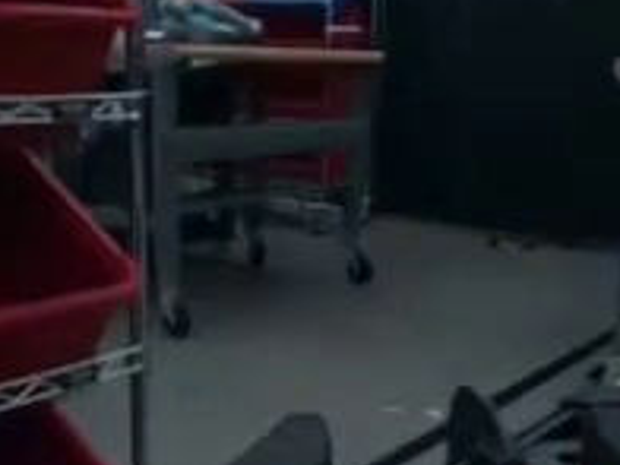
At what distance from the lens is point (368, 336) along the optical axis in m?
3.47

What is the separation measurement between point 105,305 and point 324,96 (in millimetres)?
2844

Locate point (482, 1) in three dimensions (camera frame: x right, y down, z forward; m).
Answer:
(0.821, -1.086, 4.850)

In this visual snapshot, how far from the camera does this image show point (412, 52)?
5107 millimetres

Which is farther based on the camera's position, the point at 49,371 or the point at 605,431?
the point at 49,371

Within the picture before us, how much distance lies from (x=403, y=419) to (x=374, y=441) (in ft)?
0.57

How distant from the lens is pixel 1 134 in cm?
119.1

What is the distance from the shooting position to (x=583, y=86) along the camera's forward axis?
4.58 meters

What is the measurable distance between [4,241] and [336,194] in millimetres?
3142

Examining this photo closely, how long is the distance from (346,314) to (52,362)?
253.0cm

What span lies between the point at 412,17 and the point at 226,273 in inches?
65.69

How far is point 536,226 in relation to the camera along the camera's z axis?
4.81 meters

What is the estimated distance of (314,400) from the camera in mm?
2862

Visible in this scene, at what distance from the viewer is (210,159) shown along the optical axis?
12.295ft

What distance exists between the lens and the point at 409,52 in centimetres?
511.9

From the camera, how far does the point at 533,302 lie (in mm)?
3870

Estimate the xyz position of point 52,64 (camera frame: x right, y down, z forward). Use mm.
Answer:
(-289, -188, 1189)

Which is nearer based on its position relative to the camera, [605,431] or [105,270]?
[605,431]

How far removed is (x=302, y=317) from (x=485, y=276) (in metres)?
0.97

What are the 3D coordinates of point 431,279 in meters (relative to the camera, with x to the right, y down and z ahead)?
(0.510, 0.199, 4.224)
